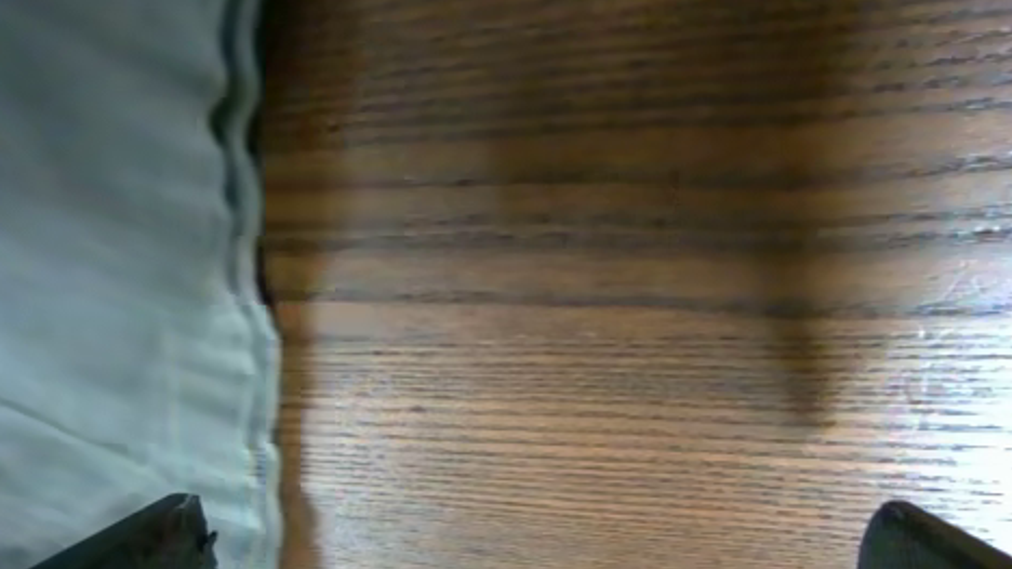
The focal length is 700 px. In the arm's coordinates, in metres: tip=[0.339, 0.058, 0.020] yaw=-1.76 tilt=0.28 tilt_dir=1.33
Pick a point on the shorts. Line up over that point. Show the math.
Shorts: at (48, 215)
Where the gripper would land: (587, 405)
Gap right in the image ≈ -0.113 m
Gap up in the image ≈ 0.023 m
Image right, in the arm's axes = (cos(yaw), sin(yaw)) = (cos(-1.76), sin(-1.76)) = (-0.188, -0.982)
Image up, in the arm's axes = (-sin(yaw), cos(yaw)) = (0.982, -0.188)
Move = gap right × image right + gap up × image up = -0.113 × (-0.188, -0.982) + 0.023 × (0.982, -0.188) = (0.044, 0.107) m
Target = tip + move = (0.339, 0.058) + (0.044, 0.107) = (0.383, 0.165) m
Distance to move = √(0.044² + 0.107²) = 0.116 m
Lined up before the move (within 0.02 m)? 0.116 ≥ 0.02, so no
